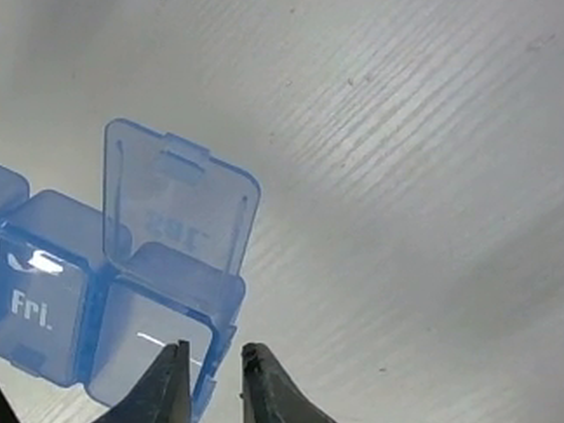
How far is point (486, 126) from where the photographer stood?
22.2cm

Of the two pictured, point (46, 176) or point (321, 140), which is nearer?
point (321, 140)

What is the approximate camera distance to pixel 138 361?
5.86 inches

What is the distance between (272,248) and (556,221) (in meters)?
0.097

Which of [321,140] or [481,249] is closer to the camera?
[481,249]

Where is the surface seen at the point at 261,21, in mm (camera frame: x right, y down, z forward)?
(-8, -69, 256)

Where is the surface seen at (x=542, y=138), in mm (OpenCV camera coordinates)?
(78, -22, 215)

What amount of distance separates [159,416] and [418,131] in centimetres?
15.9

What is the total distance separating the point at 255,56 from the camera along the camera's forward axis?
25.7 cm

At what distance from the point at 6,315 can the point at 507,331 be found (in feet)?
0.501

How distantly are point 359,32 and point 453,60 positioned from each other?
3.4 cm

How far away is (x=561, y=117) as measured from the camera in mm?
213

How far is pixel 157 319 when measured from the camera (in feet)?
0.472

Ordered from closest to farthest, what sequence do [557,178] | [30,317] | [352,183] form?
1. [30,317]
2. [557,178]
3. [352,183]

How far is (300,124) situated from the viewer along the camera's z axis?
0.820ft

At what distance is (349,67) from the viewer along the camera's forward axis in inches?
9.51

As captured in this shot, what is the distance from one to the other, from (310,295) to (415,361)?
0.044 meters

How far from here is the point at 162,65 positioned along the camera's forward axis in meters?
0.275

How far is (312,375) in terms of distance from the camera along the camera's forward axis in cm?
24.9

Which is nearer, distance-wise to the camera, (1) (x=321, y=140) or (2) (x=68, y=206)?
(2) (x=68, y=206)

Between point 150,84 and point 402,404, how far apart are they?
0.158m

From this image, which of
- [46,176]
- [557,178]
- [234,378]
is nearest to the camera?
[557,178]

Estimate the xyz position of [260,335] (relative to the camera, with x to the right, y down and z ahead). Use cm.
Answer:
(-0.9, 4.8, 25.8)
